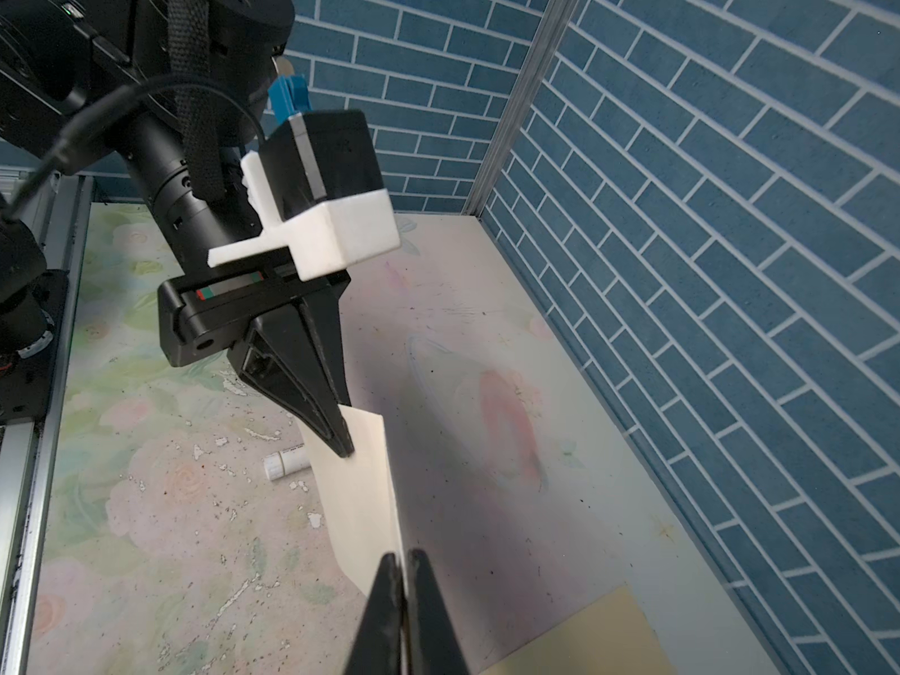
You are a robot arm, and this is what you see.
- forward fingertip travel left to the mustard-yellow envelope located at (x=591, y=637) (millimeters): 173
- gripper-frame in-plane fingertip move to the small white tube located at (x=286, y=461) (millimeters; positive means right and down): (-116, 191)
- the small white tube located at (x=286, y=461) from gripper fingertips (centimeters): 33.7
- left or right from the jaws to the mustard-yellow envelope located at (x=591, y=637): right
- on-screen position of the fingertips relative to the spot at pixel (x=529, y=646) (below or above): above
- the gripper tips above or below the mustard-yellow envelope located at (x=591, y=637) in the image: above
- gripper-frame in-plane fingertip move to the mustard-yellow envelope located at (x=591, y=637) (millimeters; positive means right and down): (210, 351)
